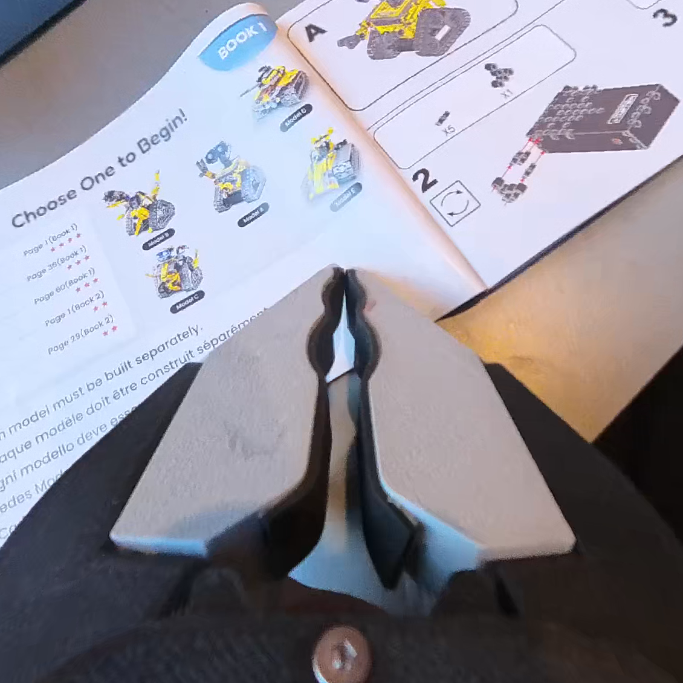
What distance separates point (284, 463) from the camera (meters)? Return JSON.
Answer:
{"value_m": 0.076}
Less than 0.22 metres from the camera: is that where point (620, 214) is? Return JSON.
Answer:
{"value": true}
How far away does point (392, 583) sit from the point where this was shot (meters)? Return JSON.
Answer:
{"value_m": 0.128}
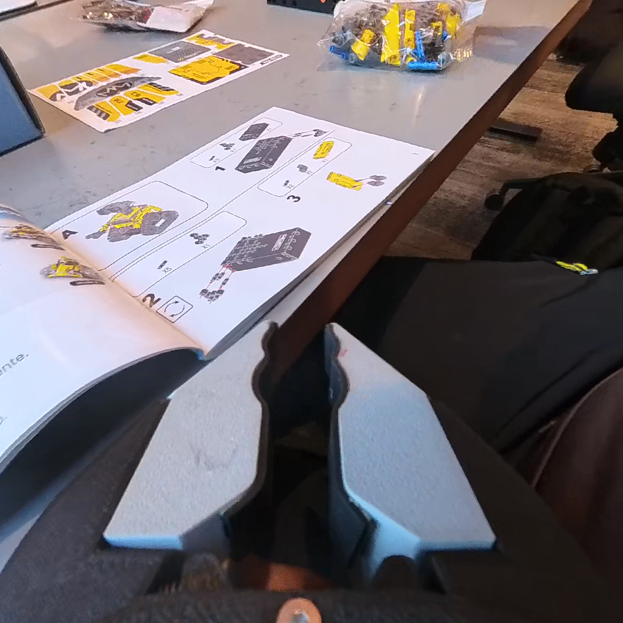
What distance separates point (156, 136) from the camera (meters)? Return JSON.
Answer:
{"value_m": 0.281}
Less than 0.12 metres from the camera: is that where point (427, 559) is? Return JSON.
Answer:
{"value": true}
How far away does point (621, 179) sit from the point where this was shot (meters)? Return JSON.
Answer:
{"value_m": 1.128}
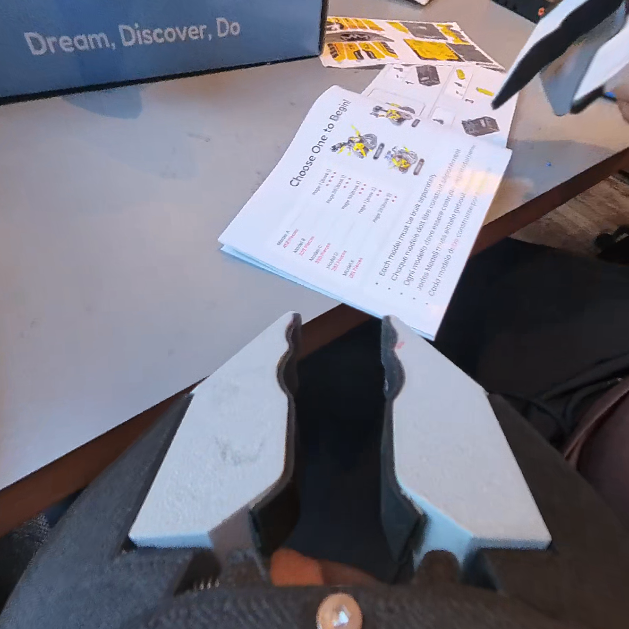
What distance separates point (437, 308) from the camera (meters)? Return JSON.
Answer:
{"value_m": 0.204}
Less than 0.4 metres from the camera: is that where point (22, 372) is? Return JSON.
Answer:
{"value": true}
How far away does point (112, 473) sit from the point where this was shot (meters)? Return JSON.
Answer:
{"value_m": 0.074}
